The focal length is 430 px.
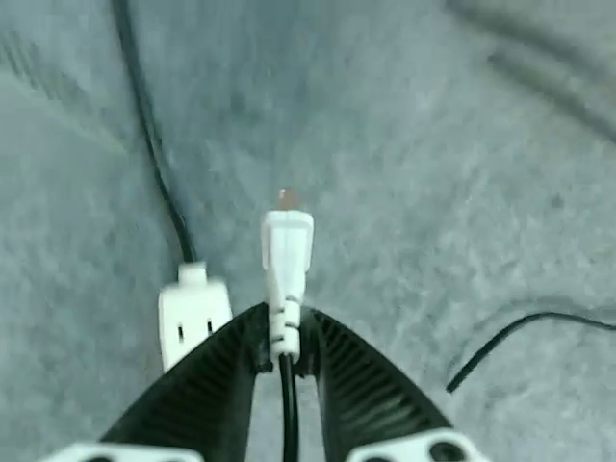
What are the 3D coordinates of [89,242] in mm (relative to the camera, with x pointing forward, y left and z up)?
(190, 100, -5)

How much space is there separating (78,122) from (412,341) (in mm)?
182

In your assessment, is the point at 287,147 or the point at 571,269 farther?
the point at 571,269

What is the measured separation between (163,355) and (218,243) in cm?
5.3

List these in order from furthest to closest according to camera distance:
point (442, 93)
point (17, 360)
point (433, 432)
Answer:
point (442, 93) → point (17, 360) → point (433, 432)

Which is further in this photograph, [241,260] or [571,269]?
[571,269]

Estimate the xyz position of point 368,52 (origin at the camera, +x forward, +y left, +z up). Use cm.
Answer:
(21.0, -2.4, 8.6)

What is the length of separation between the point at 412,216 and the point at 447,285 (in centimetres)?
3.9

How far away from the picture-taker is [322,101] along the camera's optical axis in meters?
0.21

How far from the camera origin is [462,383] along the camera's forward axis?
218mm

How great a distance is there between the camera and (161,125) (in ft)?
0.64

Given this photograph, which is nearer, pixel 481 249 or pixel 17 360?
pixel 17 360

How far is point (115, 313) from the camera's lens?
191 mm

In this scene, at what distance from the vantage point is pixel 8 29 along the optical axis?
7.14 inches

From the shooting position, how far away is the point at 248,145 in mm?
200

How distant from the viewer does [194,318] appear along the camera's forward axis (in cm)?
18.0

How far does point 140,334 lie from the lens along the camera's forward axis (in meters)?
0.19

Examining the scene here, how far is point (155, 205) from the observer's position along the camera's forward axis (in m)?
0.19

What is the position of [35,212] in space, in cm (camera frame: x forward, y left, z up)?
(18.6, 12.1, 0.8)

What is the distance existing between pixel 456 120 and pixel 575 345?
0.13 metres

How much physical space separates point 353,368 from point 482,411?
0.15 meters

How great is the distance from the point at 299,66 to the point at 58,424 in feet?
0.63

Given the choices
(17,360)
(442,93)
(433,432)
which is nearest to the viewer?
(433,432)
